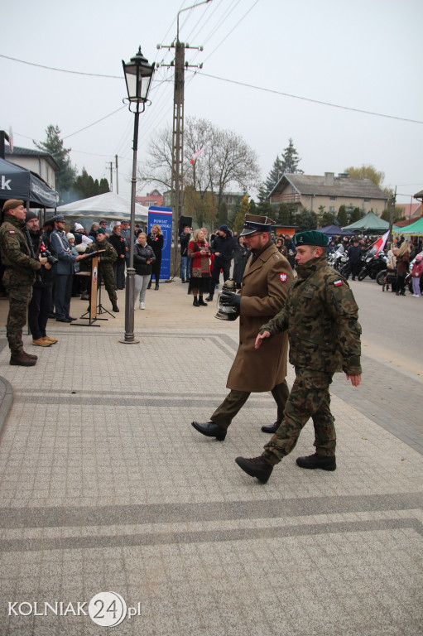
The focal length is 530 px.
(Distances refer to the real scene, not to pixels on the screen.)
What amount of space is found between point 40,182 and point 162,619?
988cm

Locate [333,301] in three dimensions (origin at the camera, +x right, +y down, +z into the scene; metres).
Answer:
(0.80, -0.11, 3.51)

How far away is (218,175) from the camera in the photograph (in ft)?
204

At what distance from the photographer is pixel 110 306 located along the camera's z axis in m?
12.2

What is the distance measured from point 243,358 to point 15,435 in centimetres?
203

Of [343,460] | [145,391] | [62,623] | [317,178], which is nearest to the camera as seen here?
[62,623]

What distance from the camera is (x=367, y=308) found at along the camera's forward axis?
14422mm

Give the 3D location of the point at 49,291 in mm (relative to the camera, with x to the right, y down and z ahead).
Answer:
(-2245, -372, 7375)

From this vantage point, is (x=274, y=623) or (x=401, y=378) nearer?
(x=274, y=623)

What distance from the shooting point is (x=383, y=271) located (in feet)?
69.5

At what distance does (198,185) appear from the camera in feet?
204

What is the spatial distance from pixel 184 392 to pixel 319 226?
53967 mm

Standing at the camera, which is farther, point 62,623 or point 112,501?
point 112,501

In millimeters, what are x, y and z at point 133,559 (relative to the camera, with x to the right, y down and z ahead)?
(-421, 1305, 2883)

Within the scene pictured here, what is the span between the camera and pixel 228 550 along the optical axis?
3027mm

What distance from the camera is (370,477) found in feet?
13.4

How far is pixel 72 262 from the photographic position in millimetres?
9297

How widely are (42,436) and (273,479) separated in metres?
1.97

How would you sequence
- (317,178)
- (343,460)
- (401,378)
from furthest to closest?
(317,178), (401,378), (343,460)

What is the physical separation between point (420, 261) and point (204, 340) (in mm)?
11696

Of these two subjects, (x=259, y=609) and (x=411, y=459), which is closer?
(x=259, y=609)

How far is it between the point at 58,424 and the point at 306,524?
8.14 ft

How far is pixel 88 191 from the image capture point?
6500 centimetres
